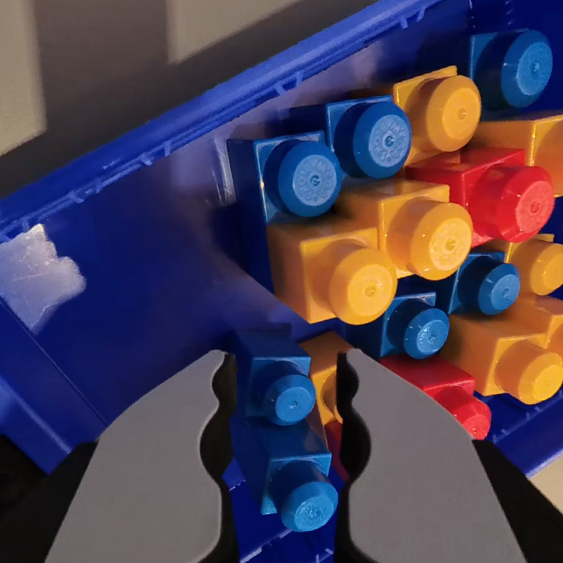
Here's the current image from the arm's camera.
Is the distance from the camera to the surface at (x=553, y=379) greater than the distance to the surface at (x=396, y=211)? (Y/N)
Y
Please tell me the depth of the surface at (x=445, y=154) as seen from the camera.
22.8 cm
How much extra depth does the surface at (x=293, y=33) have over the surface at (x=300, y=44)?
10.1 cm
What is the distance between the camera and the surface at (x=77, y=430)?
20.6 cm
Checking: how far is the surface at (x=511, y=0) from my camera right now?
24.2 cm
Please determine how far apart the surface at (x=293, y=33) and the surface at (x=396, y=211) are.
10.3 cm
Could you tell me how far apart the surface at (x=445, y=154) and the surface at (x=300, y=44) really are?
11.4 cm
